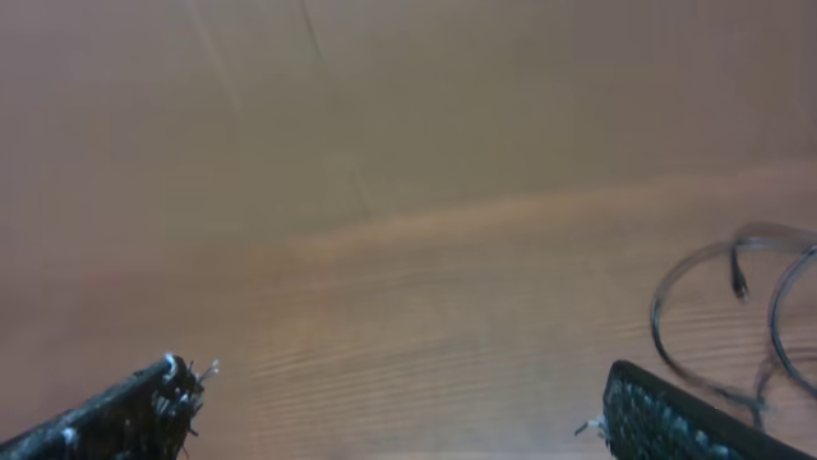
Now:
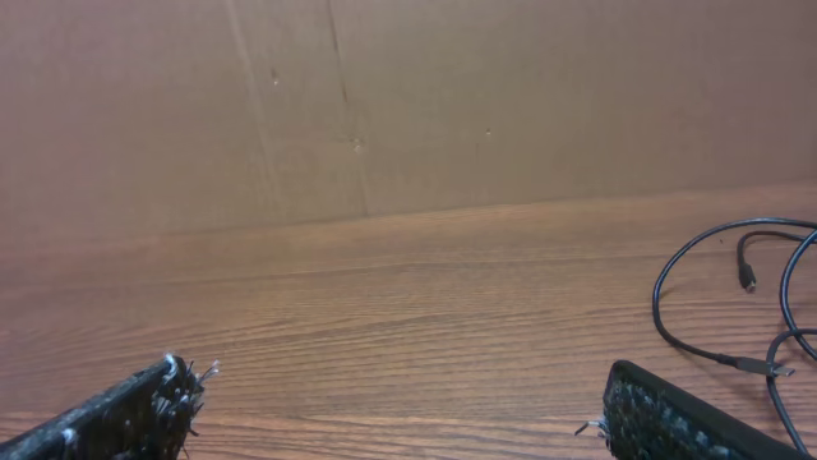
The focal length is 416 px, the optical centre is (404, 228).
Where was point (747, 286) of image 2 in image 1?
[739, 296]
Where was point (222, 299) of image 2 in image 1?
[246, 325]
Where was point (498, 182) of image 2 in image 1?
[498, 177]
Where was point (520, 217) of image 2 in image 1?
[522, 215]
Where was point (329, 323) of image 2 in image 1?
[354, 351]
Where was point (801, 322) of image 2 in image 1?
[788, 338]
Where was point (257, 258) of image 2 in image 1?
[270, 274]
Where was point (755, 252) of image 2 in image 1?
[749, 254]
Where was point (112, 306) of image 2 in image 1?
[141, 336]
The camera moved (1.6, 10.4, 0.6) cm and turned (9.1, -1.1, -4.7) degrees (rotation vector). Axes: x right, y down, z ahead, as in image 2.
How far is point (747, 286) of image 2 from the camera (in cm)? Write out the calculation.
In image 1: (739, 296)
Lens distortion: small
Corrected for the turn = (739, 296) rotated by (-9.1, 1.1, 4.7) degrees = (758, 398)
Disparity in y = 398 - 286 = 112 px
Pixels from centre = 398 - 228 = 170 px
Depth = (focal length * move down - pixels from centre * move ahead) / disparity = (416 * 10.4 - 170 * 0.6) / 112 = (4326.4 - 102) / 112 = 4224.4 / 112 = 37.7 cm
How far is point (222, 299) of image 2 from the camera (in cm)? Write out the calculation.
In image 1: (246, 325)
Lens distortion: small
Corrected for the turn = (246, 325) rotated by (-9.1, 1.1, 4.7) degrees = (237, 383)
Disparity in y = 383 - 299 = 84 px
Pixels from centre = 383 - 228 = 155 px
Depth = (focal length * move down - pixels from centre * move ahead) / disparity = (416 * 10.4 - 155 * 0.6) / 84 = (4326.4 - 93) / 84 = 4233.4 / 84 = 50.4 cm
